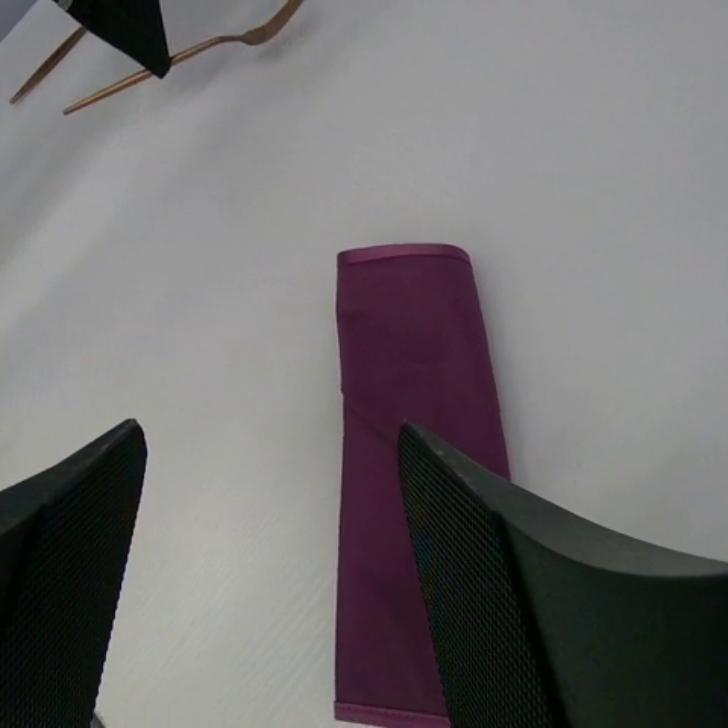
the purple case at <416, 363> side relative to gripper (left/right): right
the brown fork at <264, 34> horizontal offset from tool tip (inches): 0.4 left
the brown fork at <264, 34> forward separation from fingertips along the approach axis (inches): 16.5
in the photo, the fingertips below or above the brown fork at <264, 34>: below
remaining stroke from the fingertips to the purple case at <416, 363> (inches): 4.8
